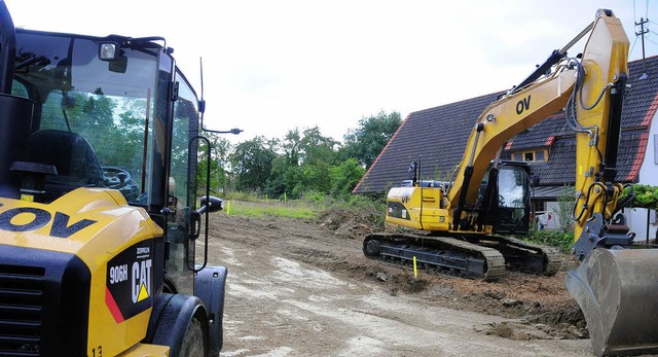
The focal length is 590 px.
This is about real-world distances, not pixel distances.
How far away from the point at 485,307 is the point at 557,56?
4.15 meters

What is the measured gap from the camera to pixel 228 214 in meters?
23.8

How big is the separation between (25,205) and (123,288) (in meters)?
0.59

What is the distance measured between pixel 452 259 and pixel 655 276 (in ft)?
22.6

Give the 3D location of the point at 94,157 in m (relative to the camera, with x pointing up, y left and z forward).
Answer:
(0.12, 1.36, 3.44)

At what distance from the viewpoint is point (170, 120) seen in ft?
12.1

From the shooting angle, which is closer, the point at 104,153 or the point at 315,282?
the point at 104,153

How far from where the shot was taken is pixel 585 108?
305 inches

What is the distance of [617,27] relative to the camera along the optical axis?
7.54m

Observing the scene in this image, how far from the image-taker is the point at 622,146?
20922 millimetres

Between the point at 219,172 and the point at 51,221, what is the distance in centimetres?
300

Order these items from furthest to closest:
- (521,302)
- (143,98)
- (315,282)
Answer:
(315,282) → (521,302) → (143,98)

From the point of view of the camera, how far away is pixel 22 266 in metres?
2.44

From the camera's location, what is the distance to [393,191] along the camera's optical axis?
14586 mm

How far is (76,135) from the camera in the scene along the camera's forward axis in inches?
133

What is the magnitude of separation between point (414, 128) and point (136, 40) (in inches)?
1123

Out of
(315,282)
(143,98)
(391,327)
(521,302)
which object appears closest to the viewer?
(143,98)

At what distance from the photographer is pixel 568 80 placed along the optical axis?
8.48 metres

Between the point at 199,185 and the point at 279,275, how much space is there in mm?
7386

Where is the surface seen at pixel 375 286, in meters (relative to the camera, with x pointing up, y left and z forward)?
(-2.09, -0.90, 11.43)

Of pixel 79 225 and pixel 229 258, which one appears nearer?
pixel 79 225

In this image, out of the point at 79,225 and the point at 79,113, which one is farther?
the point at 79,113

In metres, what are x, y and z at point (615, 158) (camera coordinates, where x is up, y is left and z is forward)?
(0.24, -3.47, 7.16)
